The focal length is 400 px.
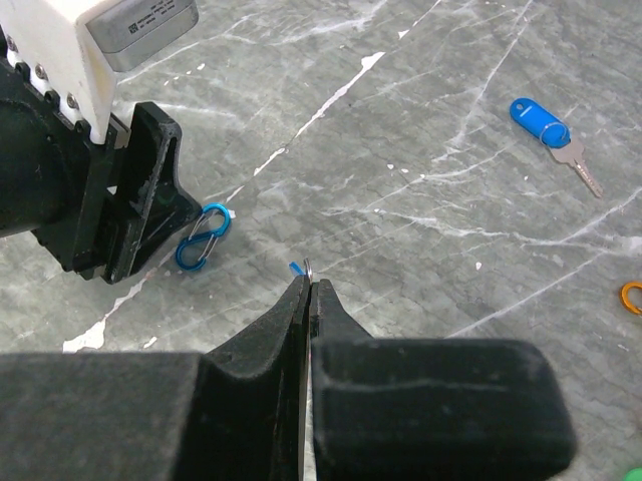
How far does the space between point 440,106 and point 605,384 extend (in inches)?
8.64

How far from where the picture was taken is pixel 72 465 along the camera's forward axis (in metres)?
0.028

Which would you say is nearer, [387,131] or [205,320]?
[205,320]

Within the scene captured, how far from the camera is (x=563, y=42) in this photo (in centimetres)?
31.0

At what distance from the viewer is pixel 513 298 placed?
0.263 meters

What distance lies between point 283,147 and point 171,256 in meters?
0.113

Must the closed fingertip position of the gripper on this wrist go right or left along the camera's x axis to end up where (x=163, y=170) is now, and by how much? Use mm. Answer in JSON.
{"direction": "left", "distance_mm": 79}

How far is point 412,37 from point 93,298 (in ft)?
1.024

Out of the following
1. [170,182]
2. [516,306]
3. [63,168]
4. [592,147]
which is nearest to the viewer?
[63,168]

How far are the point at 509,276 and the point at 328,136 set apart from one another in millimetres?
163

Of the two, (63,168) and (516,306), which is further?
(516,306)

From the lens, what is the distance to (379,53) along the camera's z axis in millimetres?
314

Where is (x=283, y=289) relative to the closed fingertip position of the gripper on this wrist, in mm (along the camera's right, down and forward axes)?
(-28, 18, 121)

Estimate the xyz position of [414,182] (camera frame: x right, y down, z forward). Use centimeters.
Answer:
(6.2, -4.0, 28.6)

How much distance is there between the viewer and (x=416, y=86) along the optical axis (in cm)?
30.5

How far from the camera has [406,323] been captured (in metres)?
0.262

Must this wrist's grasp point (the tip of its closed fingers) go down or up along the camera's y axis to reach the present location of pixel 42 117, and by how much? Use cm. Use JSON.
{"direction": "up", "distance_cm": 6.7}

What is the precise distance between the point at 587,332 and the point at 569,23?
24.3 cm

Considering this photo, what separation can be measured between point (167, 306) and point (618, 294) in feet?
1.002

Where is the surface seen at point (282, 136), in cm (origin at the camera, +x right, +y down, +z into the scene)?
(-3.5, -7.7, 29.9)

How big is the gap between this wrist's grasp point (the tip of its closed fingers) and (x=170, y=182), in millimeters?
115

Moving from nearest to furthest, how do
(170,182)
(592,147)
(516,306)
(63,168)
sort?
1. (63,168)
2. (170,182)
3. (516,306)
4. (592,147)

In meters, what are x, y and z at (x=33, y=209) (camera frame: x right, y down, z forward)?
(-0.125, -0.012, 0.165)

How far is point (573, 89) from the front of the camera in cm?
29.9

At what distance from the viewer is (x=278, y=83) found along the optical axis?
1.019 feet

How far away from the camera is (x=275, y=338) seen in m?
0.087
